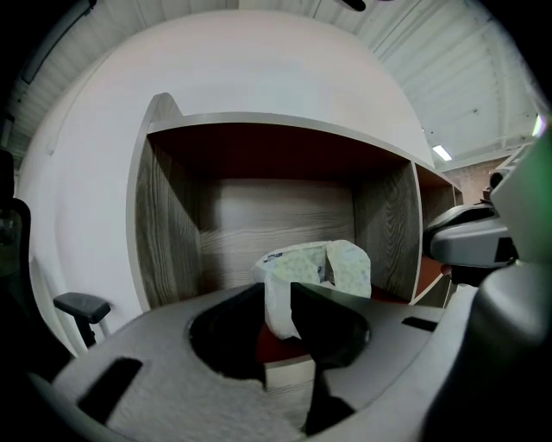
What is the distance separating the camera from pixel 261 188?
0.218 metres

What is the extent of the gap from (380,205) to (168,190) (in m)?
0.299

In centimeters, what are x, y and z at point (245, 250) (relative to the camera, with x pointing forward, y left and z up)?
(21.1, 5.3, -5.1)

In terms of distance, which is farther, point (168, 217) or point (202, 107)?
point (202, 107)

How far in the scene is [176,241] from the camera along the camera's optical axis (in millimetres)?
124

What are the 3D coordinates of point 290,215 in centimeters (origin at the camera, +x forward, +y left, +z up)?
(22.6, -2.3, 0.8)

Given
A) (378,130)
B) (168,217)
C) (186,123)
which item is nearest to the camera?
(186,123)

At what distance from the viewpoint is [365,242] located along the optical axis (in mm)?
225

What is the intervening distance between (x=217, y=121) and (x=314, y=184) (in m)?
0.195

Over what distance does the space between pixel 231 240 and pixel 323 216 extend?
16.9cm

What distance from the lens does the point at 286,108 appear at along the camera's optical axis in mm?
228

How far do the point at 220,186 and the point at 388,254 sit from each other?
0.301 m

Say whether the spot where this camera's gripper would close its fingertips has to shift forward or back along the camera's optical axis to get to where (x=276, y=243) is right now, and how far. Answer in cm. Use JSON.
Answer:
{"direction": "forward", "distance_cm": 11.1}

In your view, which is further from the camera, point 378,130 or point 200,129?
point 378,130

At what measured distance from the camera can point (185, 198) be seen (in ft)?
0.486

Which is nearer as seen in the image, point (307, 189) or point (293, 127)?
point (293, 127)

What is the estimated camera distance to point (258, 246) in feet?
0.706

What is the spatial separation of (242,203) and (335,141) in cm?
16.0

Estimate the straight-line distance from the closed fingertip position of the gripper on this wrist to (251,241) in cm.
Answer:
11.7

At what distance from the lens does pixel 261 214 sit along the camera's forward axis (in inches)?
8.56

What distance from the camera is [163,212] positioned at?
0.103 m

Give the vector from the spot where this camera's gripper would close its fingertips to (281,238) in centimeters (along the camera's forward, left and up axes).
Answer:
(11.3, 0.0, 2.1)

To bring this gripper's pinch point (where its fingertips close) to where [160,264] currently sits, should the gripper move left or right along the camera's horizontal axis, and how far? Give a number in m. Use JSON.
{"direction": "left", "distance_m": 0.113}

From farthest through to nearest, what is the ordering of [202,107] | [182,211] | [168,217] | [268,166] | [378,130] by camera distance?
[378,130], [202,107], [268,166], [182,211], [168,217]

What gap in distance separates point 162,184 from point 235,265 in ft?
0.523

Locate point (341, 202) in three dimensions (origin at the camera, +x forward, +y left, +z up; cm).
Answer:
(24.8, -13.1, 3.6)

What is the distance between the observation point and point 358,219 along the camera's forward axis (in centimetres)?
24.2
